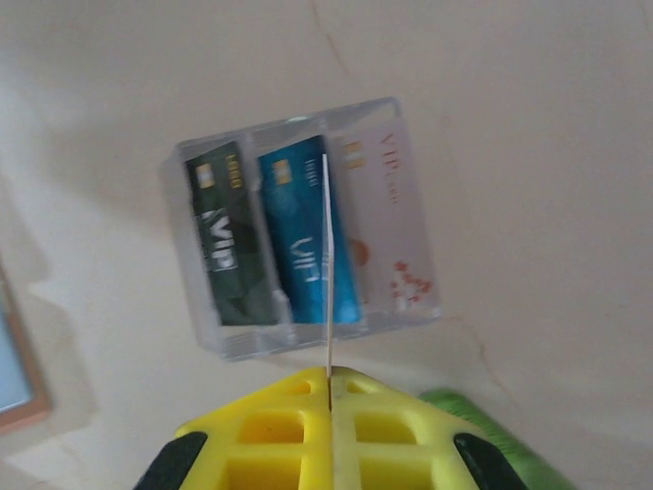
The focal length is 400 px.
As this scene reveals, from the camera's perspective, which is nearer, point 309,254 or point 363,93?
point 309,254

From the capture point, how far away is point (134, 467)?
0.220 metres

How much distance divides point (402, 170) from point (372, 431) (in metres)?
0.132

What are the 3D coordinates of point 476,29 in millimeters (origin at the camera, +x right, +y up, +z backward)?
(94, 133, -244)

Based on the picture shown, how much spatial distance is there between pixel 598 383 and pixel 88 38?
0.373 metres

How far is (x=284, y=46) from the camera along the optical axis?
22.6 centimetres

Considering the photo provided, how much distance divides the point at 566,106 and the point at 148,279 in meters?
0.277

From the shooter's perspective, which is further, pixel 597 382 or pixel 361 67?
pixel 597 382

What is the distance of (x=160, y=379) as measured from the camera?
221mm

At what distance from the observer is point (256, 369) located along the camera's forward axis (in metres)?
0.229

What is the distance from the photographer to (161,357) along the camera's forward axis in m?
0.220

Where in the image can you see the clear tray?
(256,342)

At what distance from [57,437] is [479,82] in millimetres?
316

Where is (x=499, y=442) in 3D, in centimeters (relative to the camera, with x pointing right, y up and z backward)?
(8.2, -9.3, -18.7)

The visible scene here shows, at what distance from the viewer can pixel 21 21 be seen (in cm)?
20.4

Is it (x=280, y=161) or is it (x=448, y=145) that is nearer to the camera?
(x=280, y=161)

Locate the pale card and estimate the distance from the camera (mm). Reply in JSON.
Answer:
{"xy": [384, 225], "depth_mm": 184}

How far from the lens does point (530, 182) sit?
0.253m

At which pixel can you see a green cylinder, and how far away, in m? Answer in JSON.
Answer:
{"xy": [518, 449], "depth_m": 0.182}

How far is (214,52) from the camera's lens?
0.722 feet
